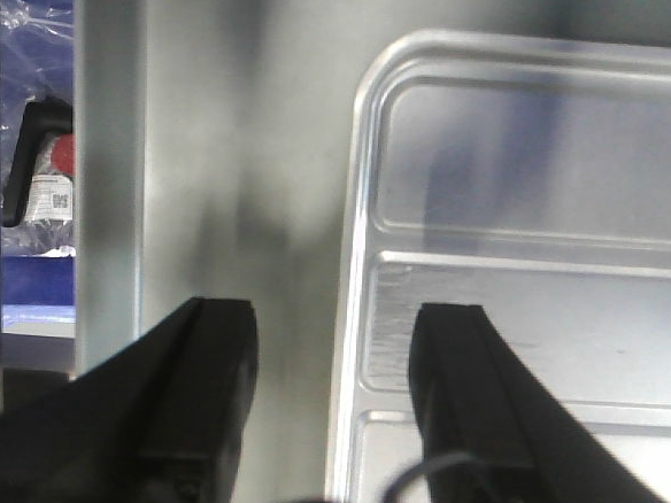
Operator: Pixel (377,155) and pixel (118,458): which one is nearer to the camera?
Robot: I'd say pixel (118,458).
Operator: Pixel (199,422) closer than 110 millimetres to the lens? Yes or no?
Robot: yes
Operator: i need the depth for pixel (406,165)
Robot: Approximately 148 millimetres.
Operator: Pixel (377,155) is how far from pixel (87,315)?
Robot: Around 88 millimetres.
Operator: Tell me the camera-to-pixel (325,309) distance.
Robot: That's 159 millimetres.
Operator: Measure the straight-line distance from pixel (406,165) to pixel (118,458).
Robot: Just about 102 millimetres.
